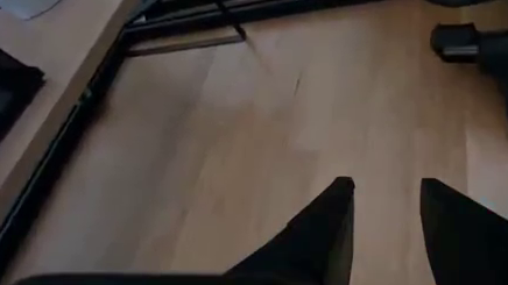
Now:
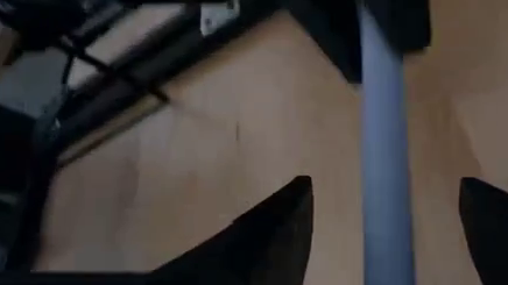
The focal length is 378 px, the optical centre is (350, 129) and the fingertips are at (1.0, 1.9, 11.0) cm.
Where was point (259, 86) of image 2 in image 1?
[326, 57]
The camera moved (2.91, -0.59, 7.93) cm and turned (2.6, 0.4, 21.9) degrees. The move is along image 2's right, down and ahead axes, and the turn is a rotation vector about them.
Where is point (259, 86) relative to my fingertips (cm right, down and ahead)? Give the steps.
Match in image 1: (326, 57)
Lens distortion: small
Corrected for the turn = (326, 57) rotated by (-2.6, -0.4, -21.9) degrees = (302, 89)
Parallax in x = 302 - 259 = 43 px
Pixels from centre = 302 - 350 = -48 px
Depth = (focal length * move right - pixels from centre * move ahead) / parallax = (378 * 2.91 - (-48) * 7.93) / 43 = (1099.98 - (-380.64)) / 43 = 1480.62 / 43 = 34.4 cm
Right of the camera = (x - centre x) * depth / focal length = (259 - 350) * 34.4 / 378 = -8.3 cm
Down from the camera = (y - centre y) * depth / focal length = (86 - 129) * 34.4 / 378 = -3.9 cm
From the fingertips = (right, down, depth) - fingertips = (-8.3, -3.9, 34.4) - (1.0, 1.9, 11.0) = (-9.3, -5.8, 23.4) cm
Is that point where the fingertips would close? no
